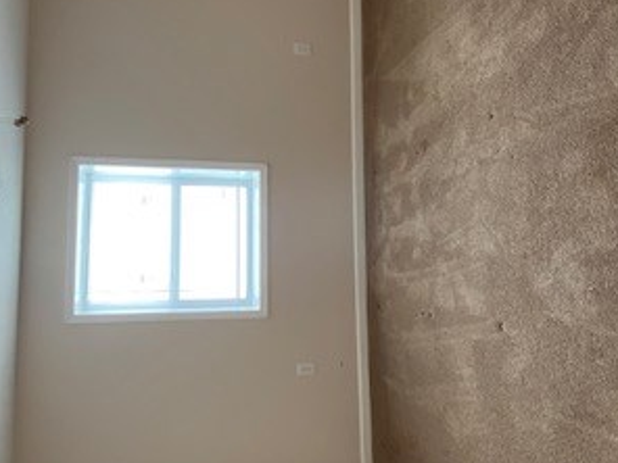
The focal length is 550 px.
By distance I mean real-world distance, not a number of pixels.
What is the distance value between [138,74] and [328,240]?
1.66 meters

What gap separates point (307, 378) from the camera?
3637 mm

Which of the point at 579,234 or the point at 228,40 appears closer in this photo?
the point at 579,234

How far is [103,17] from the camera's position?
3.51 meters

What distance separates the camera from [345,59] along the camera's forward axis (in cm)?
389

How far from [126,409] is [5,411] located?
0.66 meters

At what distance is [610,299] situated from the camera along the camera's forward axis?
5.53 feet

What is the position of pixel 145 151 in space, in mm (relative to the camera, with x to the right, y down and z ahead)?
(-1055, -520, 3503)

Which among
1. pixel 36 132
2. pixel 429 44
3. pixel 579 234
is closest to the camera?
pixel 579 234

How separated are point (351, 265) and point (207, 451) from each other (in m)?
1.49

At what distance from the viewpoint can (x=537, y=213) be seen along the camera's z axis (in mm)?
2010

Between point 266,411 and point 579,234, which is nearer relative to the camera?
point 579,234

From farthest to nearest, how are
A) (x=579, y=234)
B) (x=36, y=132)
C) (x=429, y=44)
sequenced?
(x=36, y=132) > (x=429, y=44) > (x=579, y=234)

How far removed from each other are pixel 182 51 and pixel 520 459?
119 inches

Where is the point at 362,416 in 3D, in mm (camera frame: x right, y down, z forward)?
(341, 1204, 3666)

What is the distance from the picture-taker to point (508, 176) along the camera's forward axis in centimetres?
218

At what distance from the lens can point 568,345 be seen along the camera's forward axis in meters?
1.85

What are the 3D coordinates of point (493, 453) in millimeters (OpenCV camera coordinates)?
(734, 886, 2259)

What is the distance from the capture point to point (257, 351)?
359 cm

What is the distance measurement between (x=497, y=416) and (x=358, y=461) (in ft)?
5.49

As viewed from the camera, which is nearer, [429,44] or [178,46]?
[429,44]

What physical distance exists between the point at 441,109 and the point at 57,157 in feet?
7.60

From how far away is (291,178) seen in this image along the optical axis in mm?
3730
